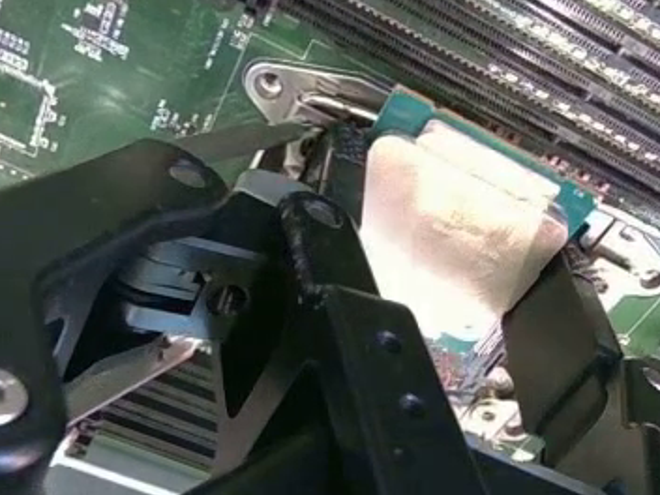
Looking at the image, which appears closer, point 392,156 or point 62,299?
point 62,299

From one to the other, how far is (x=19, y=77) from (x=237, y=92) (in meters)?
0.043

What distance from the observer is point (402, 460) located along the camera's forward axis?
0.070 meters

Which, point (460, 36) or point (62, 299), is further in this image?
point (460, 36)

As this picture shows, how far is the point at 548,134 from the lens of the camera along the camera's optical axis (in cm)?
14.4

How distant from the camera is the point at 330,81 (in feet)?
0.472

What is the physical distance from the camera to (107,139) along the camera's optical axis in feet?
0.517

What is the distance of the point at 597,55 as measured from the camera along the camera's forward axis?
134 millimetres

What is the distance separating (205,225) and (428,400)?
0.042 metres

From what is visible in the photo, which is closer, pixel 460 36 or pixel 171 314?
pixel 171 314

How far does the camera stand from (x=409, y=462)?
7.0cm

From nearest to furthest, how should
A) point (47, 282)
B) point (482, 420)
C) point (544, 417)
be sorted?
point (47, 282) < point (544, 417) < point (482, 420)

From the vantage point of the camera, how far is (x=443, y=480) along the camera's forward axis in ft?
0.229

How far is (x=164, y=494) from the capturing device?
209mm

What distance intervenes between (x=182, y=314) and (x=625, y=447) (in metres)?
0.063

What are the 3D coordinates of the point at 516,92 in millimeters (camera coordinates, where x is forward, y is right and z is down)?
(141, 36, -30)

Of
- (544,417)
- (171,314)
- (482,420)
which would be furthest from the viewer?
(482,420)

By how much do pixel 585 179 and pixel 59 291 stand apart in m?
0.107

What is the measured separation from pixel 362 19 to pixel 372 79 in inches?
0.49

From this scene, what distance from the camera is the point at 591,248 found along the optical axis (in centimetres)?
15.7

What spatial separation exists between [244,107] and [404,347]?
0.261 ft

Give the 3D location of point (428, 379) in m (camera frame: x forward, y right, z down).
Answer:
(0.083, 0.011, 0.015)

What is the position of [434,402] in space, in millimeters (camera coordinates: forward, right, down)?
(80, 11, 17)
